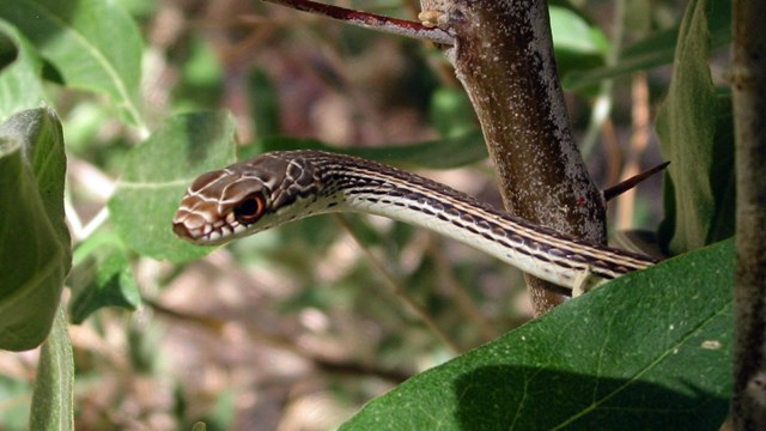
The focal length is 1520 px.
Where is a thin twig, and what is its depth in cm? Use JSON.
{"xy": [397, 286], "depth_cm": 27.4}
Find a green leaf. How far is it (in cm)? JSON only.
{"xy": [390, 153], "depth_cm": 24.1}
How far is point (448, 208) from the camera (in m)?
0.233
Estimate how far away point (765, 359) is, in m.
0.161
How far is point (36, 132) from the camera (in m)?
0.178
